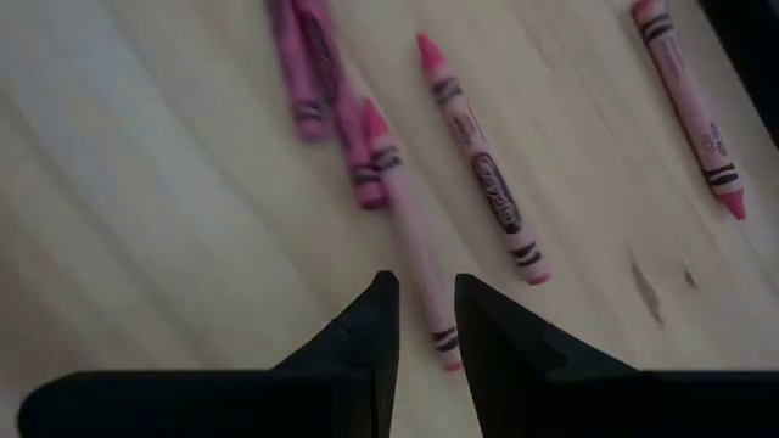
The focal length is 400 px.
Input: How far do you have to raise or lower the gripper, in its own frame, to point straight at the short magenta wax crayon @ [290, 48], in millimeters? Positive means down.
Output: -63
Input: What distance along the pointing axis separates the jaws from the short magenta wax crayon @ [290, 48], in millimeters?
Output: 34
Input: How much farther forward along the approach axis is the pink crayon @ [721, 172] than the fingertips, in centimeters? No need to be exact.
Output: 5
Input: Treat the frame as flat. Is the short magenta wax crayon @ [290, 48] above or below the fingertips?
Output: above
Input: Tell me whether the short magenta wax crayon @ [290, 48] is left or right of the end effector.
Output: left
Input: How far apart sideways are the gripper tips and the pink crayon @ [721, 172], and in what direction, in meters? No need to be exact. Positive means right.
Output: 0.11
